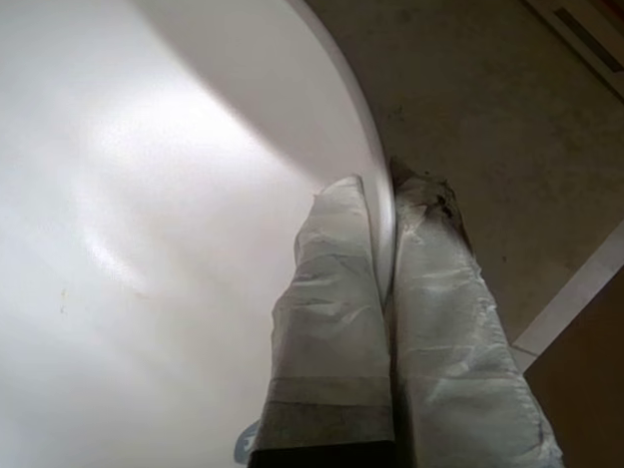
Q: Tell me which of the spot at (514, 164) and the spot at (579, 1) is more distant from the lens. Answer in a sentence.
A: Of the spot at (514, 164) and the spot at (579, 1), the one with the larger depth is the spot at (514, 164).
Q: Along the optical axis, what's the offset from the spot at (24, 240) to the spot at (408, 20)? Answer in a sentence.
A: Along the optical axis, the spot at (408, 20) is offset behind the spot at (24, 240) by 45.9 cm.
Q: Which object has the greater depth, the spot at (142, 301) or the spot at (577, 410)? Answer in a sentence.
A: For the spot at (142, 301) versus the spot at (577, 410), the deeper object is the spot at (577, 410).
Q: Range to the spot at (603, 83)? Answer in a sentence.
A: The spot at (603, 83) sits 59.9 cm from the camera.
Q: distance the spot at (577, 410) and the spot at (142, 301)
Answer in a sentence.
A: Measured point to point, the spot at (577, 410) and the spot at (142, 301) are 43.1 cm apart.
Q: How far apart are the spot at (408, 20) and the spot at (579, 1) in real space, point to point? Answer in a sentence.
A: A string stretched from the spot at (408, 20) to the spot at (579, 1) would measure 17.3 cm.
